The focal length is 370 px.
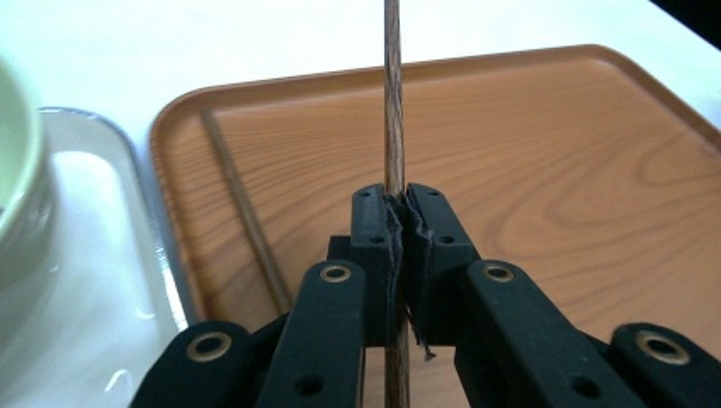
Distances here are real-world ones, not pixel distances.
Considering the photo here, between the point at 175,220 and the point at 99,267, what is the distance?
3.1 cm

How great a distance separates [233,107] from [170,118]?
0.03 meters

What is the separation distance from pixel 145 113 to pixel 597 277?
23.6 centimetres

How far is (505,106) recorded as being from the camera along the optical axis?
0.813 feet

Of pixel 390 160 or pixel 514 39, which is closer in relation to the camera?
pixel 390 160

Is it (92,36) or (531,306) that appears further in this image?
(92,36)

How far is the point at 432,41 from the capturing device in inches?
11.03

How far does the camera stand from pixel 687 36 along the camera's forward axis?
0.43 metres

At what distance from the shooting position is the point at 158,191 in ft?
0.46

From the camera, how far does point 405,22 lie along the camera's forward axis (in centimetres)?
28.6

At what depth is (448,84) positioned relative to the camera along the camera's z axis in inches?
9.67

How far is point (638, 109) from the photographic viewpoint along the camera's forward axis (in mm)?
292

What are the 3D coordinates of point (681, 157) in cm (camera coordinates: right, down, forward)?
(23.3, -3.4, 26.6)

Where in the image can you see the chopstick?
(391,102)

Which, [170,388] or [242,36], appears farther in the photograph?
[242,36]

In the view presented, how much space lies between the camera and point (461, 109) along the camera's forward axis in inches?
9.19

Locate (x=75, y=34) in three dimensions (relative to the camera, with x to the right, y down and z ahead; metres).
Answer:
(-0.152, -0.091, 0.195)

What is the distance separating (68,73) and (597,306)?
27.8 cm
